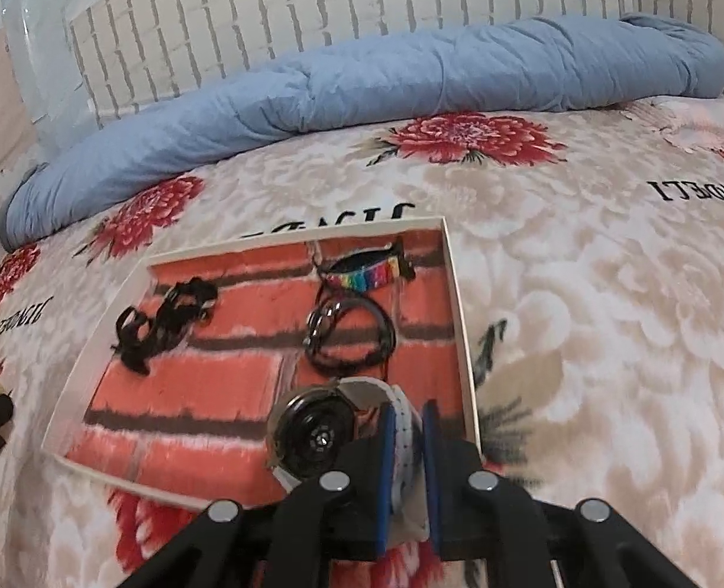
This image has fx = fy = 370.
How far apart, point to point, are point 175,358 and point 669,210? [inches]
I get 21.0 inches.
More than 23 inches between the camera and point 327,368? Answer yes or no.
no
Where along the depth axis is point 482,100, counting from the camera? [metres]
That's 0.580 metres.
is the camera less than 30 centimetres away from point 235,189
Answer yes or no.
no
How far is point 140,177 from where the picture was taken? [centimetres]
Roughly 64.2 centimetres.
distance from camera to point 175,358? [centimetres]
Roughly 28.1 centimetres from the viewpoint.
